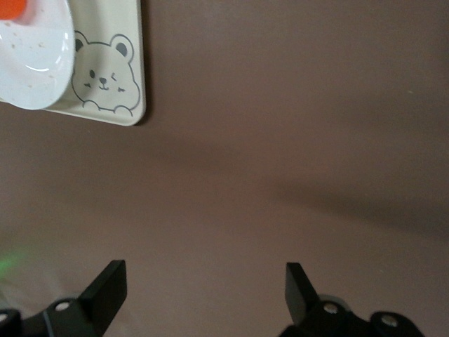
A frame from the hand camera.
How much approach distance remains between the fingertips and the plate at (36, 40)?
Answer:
~240 millimetres.
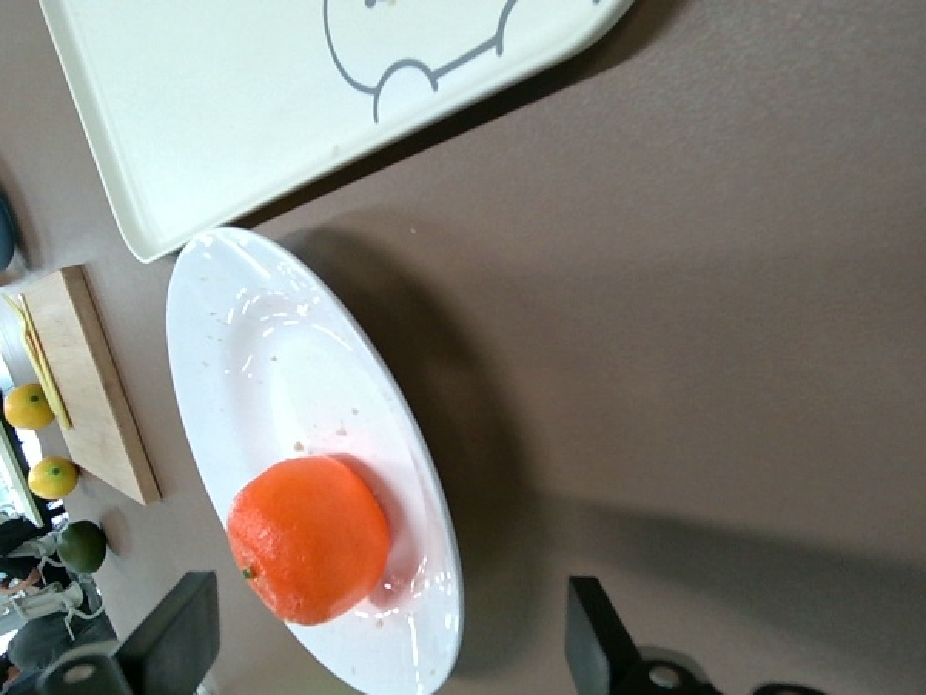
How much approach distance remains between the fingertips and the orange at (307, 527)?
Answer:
~82 millimetres.
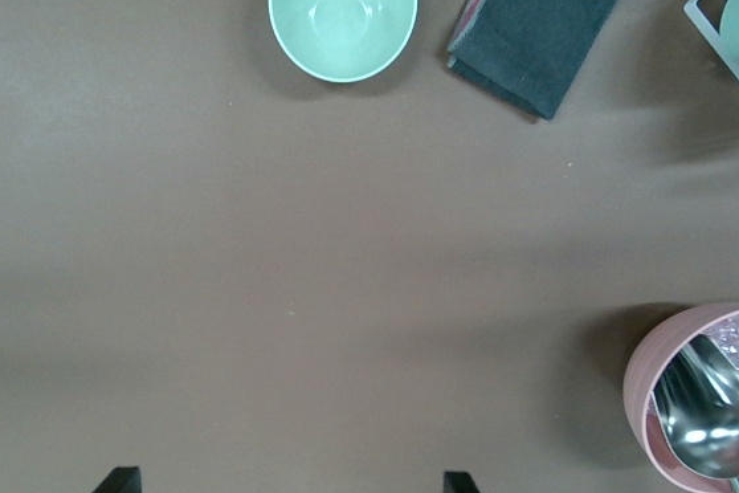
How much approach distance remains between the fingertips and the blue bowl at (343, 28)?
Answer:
~326 millimetres.
